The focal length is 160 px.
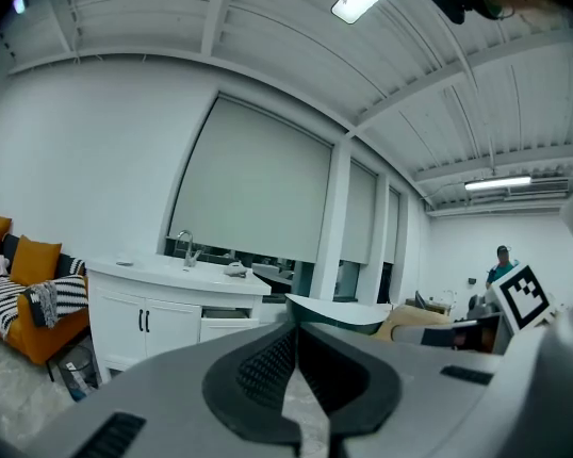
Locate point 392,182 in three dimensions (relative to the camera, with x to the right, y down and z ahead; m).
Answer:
(2.046, -0.943, 2.752)

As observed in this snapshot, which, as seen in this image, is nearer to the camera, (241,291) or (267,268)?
(241,291)

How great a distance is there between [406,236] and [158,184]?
3.805m

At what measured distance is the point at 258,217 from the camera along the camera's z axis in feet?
5.391

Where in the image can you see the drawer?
(226,313)

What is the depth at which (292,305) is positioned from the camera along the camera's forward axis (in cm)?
113.6

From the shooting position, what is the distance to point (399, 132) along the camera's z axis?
76.00 inches

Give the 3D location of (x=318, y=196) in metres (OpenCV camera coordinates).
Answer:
(0.408, -0.417, 2.007)

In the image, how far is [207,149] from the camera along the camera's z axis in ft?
4.779

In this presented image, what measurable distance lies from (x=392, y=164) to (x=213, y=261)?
310.8 cm

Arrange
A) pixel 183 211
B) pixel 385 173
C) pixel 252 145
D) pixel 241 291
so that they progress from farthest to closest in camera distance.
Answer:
pixel 385 173
pixel 252 145
pixel 183 211
pixel 241 291

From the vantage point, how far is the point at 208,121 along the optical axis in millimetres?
1468

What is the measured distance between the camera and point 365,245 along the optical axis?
7.825 feet

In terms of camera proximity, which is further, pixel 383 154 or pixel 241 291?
pixel 383 154

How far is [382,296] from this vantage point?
258.1 centimetres

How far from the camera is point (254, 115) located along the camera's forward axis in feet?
5.571

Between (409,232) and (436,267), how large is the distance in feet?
5.263

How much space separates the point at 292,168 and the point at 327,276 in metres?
1.331
